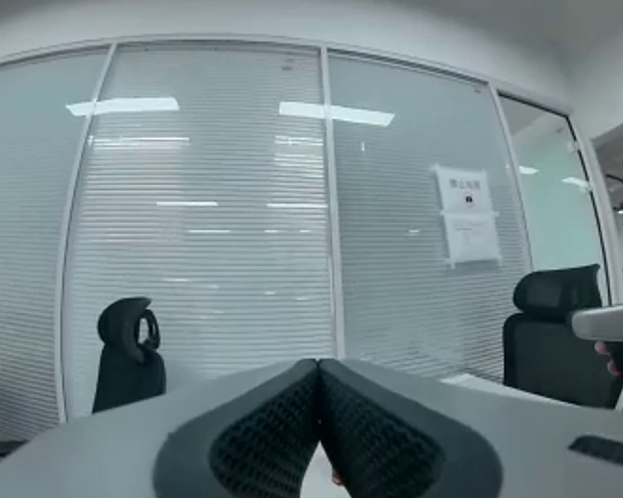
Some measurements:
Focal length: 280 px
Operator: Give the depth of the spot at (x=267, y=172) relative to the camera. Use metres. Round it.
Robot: 1.1
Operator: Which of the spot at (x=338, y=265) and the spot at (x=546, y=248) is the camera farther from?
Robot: spot at (x=546, y=248)
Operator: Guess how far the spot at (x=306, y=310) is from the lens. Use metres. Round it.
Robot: 1.1
